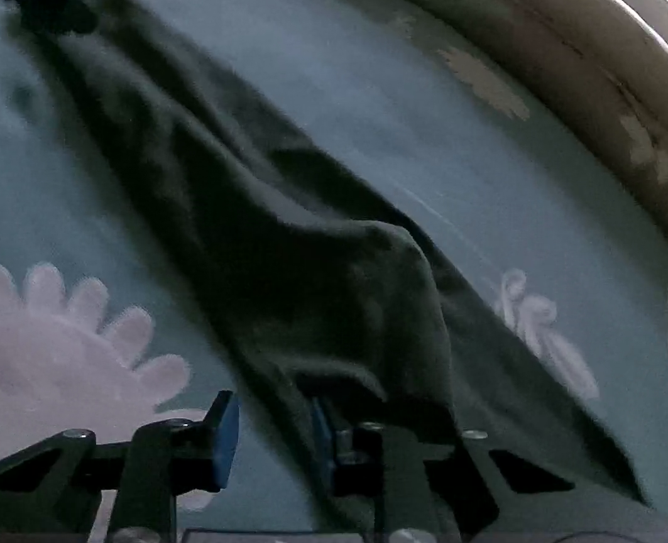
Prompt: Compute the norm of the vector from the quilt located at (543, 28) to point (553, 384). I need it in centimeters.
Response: Close to 58.9 cm.

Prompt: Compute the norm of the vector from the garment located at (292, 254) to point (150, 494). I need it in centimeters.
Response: Close to 17.4 cm.

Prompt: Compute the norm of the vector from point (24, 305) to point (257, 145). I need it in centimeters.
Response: Close to 17.7 cm.

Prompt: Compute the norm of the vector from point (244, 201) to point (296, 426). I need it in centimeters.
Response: Close to 11.6 cm.

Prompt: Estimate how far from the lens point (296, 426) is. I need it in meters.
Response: I'd estimate 0.199 m.

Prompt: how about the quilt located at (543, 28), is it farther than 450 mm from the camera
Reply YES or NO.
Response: YES

